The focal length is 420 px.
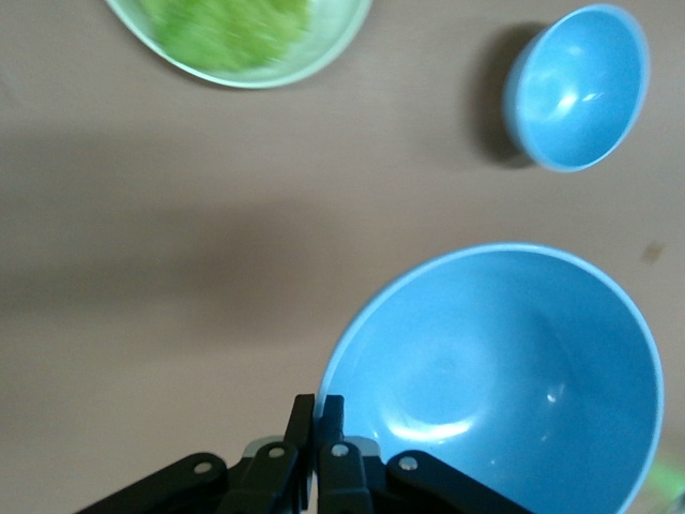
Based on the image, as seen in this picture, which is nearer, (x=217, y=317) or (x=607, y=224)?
(x=217, y=317)

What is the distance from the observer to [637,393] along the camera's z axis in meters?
0.155

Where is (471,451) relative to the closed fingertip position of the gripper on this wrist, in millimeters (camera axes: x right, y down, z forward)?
(66, 21, 17)

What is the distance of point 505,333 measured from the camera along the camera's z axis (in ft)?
0.594

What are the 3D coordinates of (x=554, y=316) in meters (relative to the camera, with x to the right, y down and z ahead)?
(0.088, 0.023, 0.175)

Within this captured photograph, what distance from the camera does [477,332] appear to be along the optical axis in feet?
0.595

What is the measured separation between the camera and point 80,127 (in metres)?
0.309

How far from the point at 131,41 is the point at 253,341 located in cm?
27.2

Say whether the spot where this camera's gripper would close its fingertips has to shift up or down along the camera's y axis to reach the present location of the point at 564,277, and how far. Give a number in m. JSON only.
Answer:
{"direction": "up", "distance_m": 0.056}

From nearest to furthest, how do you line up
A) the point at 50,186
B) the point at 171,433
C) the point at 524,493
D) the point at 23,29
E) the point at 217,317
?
1. the point at 524,493
2. the point at 23,29
3. the point at 50,186
4. the point at 217,317
5. the point at 171,433

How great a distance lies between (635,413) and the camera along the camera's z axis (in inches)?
6.08

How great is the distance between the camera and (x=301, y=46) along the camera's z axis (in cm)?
31.2

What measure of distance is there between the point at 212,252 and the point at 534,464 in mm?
295

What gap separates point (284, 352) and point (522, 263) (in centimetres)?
30.6

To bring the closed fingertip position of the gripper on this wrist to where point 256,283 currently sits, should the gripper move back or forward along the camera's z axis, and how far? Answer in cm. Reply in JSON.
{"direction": "forward", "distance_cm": 22.7}

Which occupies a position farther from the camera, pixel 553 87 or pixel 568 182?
pixel 568 182

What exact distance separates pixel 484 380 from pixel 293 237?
9.52 inches

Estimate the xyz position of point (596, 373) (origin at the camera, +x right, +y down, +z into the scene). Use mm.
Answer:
(103, 46, 168)

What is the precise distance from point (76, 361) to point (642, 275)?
25.96 inches

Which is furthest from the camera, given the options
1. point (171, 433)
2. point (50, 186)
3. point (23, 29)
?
point (171, 433)

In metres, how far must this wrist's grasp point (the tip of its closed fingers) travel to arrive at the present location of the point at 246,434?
0.326

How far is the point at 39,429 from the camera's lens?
381 mm

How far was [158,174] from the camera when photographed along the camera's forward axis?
0.335 meters

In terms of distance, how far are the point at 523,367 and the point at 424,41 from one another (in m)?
0.296

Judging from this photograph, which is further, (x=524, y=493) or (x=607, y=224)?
(x=607, y=224)

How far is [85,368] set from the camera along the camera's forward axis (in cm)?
37.4

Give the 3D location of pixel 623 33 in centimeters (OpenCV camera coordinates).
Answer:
(23.8, -19.6, 35.3)
